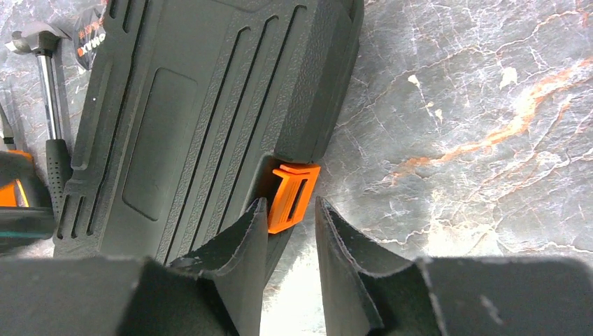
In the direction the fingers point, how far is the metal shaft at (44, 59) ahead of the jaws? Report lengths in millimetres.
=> 172 millimetres
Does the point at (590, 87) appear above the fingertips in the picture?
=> yes
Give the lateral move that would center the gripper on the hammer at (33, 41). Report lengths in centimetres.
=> 23.3 centimetres left
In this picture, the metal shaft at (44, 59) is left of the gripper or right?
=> left
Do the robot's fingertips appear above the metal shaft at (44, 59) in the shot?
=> no
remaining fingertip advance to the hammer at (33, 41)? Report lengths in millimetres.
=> 177 millimetres
